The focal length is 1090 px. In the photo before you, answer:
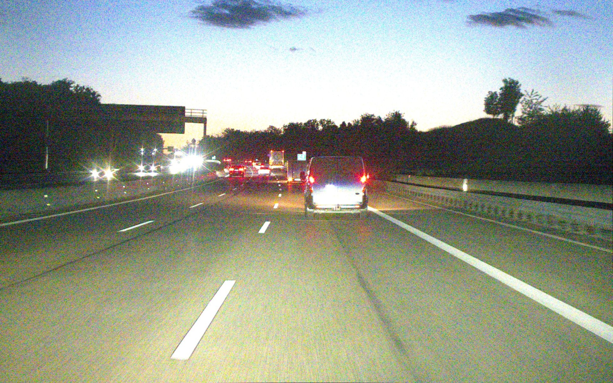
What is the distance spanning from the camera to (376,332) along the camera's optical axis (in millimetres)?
10538

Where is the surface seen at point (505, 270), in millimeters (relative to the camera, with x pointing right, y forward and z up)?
(3098, 16894, -1272)

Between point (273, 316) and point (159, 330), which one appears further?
point (273, 316)

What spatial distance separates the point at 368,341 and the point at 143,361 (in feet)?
7.09

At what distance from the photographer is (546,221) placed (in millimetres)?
31001

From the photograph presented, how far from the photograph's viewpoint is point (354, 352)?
30.7 feet

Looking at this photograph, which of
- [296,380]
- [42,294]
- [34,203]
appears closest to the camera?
[296,380]

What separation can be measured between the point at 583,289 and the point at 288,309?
14.6 feet

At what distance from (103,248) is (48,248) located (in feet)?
3.49

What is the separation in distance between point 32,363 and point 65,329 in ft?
6.30

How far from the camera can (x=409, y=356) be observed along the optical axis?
9.24 meters

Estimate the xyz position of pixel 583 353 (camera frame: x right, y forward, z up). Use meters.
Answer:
(2.38, 9.32, -1.41)

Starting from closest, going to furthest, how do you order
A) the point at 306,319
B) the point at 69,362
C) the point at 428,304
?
1. the point at 69,362
2. the point at 306,319
3. the point at 428,304

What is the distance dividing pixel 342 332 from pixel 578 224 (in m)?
19.3

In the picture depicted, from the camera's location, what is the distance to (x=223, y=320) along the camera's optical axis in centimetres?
1138

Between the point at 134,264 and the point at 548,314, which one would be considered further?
the point at 134,264

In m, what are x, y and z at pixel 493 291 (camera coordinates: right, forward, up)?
(2.44, 14.12, -1.34)

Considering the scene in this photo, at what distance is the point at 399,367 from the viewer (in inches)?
337

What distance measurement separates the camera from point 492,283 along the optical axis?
15182mm

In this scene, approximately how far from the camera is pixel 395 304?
12686 millimetres

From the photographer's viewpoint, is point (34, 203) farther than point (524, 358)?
Yes

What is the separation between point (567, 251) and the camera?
2092cm

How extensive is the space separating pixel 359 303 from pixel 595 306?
107 inches
